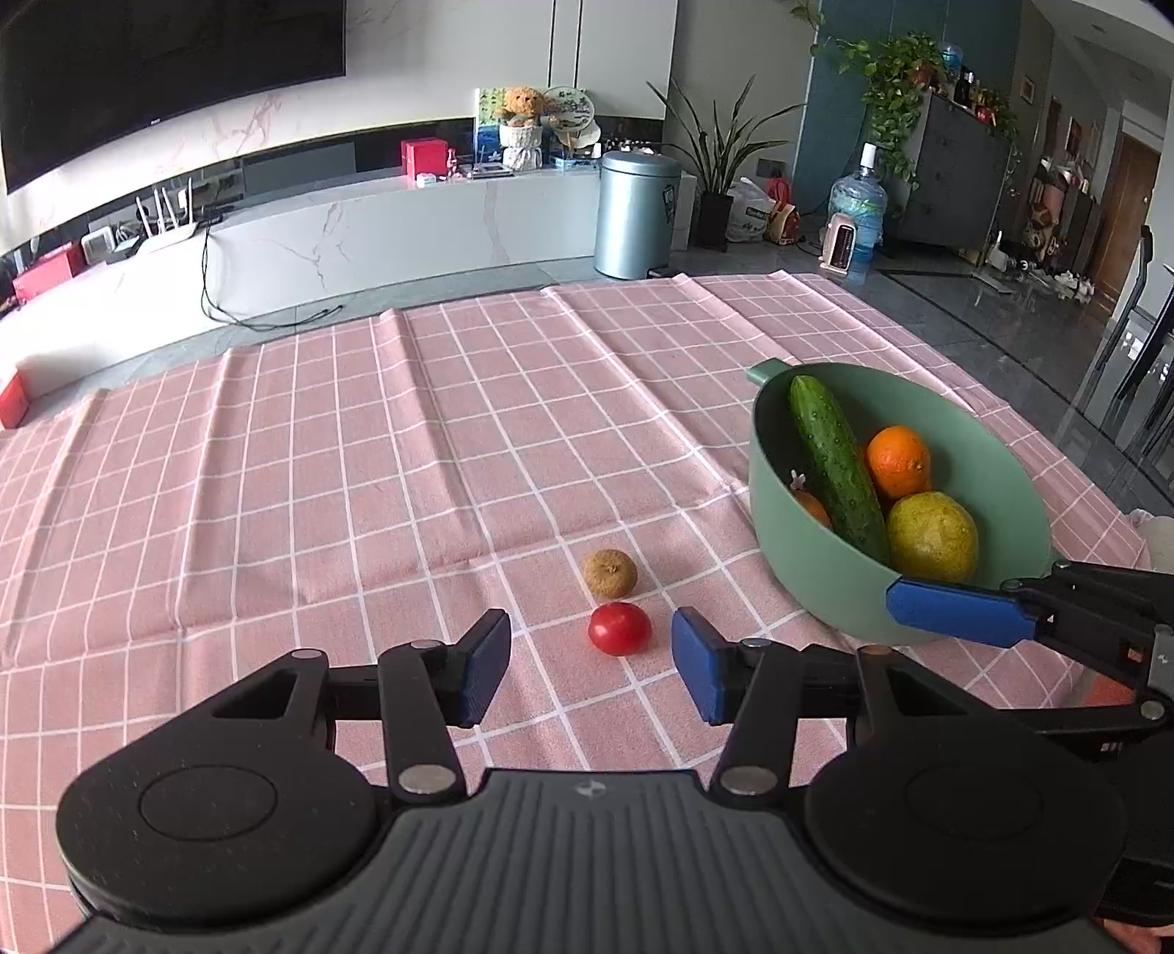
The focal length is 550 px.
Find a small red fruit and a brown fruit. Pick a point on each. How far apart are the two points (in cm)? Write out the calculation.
Small red fruit: at (621, 627), depth ≈ 24.9 cm
Brown fruit: at (609, 571), depth ≈ 27.2 cm
Gap in the image plane ≈ 2.4 cm
Depth gap = 27.2 - 24.9 = 2.3 cm
Straight-line distance = √(gap in the image plane² + depth gap²) = √(2.4² + 2.3²) = 3.3 cm
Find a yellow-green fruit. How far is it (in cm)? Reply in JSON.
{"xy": [931, 528], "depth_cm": 26.0}
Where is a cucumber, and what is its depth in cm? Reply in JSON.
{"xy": [841, 475], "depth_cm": 28.4}
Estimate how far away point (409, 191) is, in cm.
137.4
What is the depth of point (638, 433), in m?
0.391
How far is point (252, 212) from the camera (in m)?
1.271
